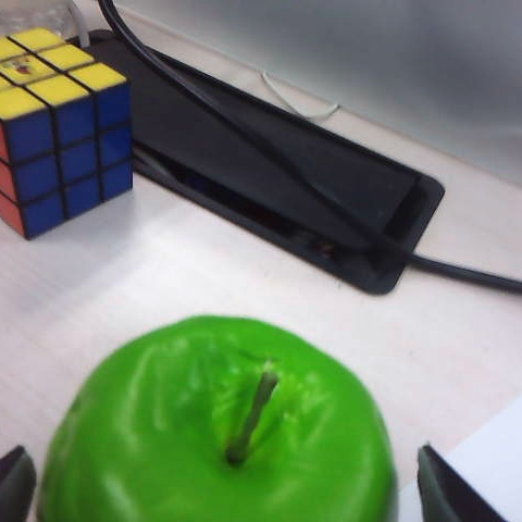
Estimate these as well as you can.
(1) What's the end-effector-frame vertical offset between the gripper's line and the apple @ x=221, y=430, in mm?
Solution: 3 mm up
(2) Given the gripper's current pointing direction, how far ahead of the fingertips is the flat black tray @ x=287, y=190, in mm?
Solution: About 172 mm
(3) Is the flat black tray @ x=287, y=190 further left than the gripper is?
Solution: No
